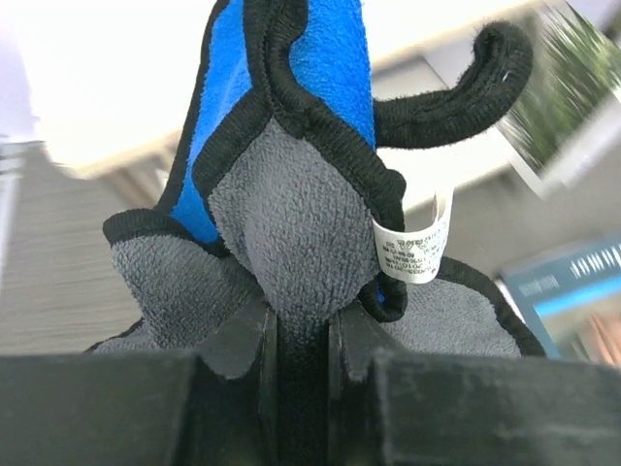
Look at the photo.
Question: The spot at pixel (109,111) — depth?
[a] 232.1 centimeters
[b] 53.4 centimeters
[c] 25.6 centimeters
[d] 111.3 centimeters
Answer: [c] 25.6 centimeters

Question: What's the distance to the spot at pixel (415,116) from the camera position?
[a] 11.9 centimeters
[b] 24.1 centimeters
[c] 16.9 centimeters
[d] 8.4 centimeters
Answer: [a] 11.9 centimeters

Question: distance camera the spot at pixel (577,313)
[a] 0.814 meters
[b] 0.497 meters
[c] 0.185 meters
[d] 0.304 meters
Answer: [b] 0.497 meters

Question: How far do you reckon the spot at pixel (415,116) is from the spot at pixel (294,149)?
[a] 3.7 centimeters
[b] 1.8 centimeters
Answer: [a] 3.7 centimeters

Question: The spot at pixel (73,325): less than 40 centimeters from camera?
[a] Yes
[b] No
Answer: [b] No

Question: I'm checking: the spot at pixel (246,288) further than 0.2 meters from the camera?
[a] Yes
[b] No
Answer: [b] No

